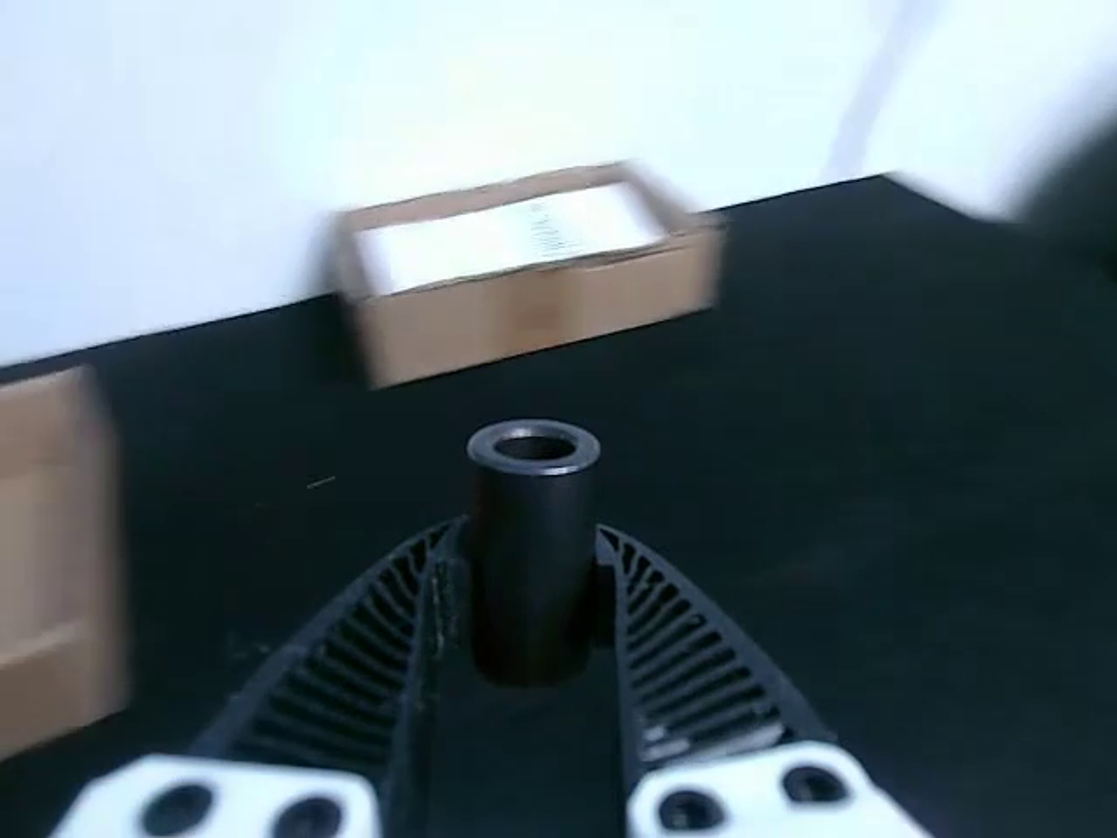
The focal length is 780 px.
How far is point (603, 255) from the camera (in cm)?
39.6
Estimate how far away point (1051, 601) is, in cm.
28.7
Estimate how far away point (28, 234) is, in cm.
38.8
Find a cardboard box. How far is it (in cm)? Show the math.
Location: (463, 322)
Edges: (346, 302), (718, 228)
Apparent size = sqrt((718 - 346)**2 + (302 - 228)**2) = 379 px
Real size ~ 19.1 cm
Depth = focal length * real size / apparent size = 780 * 19.1 / 379 = 39.3 cm
